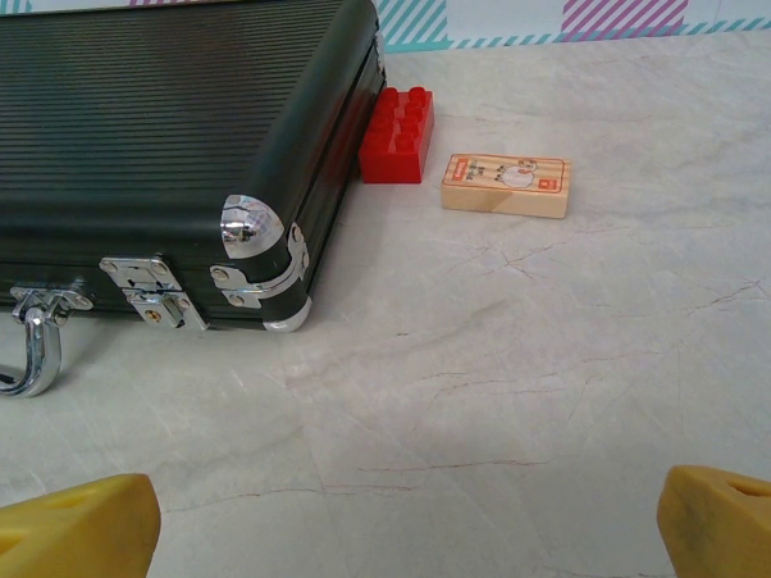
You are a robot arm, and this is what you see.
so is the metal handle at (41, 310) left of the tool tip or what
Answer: yes
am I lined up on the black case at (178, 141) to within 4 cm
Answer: no
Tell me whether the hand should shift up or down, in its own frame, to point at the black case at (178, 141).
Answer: up
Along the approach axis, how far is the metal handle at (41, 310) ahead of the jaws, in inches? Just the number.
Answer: 4.2
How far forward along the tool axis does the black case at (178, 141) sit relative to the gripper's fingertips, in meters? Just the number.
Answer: 0.139
